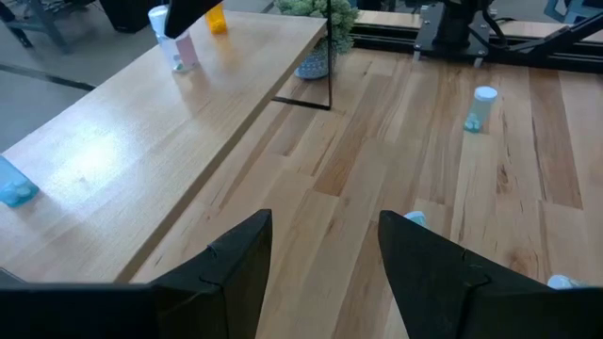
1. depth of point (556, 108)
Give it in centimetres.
45.4 centimetres.
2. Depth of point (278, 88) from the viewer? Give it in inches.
12.4 inches.
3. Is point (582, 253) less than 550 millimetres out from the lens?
Yes.
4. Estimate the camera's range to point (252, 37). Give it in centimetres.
38.1 centimetres.
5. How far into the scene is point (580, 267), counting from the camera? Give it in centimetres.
30.0 centimetres.
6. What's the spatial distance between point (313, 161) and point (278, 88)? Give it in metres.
0.142 metres.
